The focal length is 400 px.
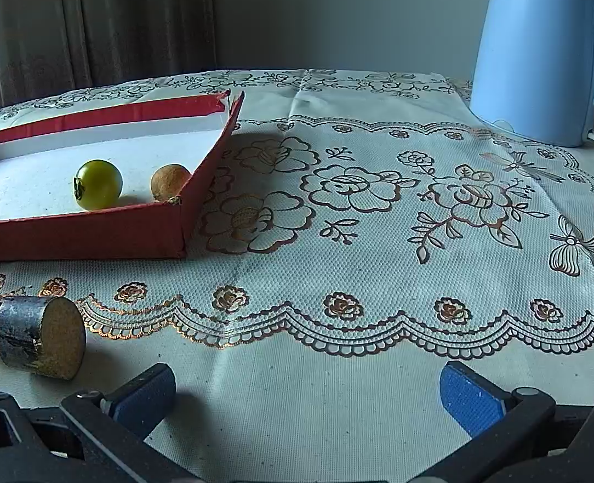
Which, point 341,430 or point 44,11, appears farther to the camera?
point 44,11

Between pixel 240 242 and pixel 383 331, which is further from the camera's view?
pixel 240 242

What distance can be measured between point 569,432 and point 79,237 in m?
0.229

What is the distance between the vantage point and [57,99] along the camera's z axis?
1.841 ft

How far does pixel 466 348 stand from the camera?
0.535 feet

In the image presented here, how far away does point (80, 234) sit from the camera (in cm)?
20.2

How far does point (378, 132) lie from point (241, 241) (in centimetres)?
20.1

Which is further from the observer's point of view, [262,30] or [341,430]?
[262,30]

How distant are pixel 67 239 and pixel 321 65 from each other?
1064 millimetres

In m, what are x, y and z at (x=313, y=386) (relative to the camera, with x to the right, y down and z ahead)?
(0.006, 0.055, 0.150)

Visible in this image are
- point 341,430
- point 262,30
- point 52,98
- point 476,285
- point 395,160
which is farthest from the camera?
point 262,30

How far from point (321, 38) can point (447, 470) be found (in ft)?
3.902

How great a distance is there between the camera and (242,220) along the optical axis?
0.243 m

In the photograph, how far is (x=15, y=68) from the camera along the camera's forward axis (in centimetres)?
67.6

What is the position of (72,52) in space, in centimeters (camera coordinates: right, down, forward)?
(-53.5, -45.8, 80.1)

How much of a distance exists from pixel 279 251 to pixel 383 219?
69 mm

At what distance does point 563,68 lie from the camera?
326mm

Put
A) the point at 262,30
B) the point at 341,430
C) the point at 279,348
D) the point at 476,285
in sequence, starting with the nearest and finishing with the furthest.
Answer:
the point at 341,430 → the point at 279,348 → the point at 476,285 → the point at 262,30

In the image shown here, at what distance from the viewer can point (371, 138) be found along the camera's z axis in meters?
0.352

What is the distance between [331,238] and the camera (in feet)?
0.746

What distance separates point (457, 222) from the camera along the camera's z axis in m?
0.241

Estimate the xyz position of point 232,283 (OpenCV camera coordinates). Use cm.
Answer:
(-3.2, 2.0, 19.8)

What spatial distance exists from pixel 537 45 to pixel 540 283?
0.930 ft
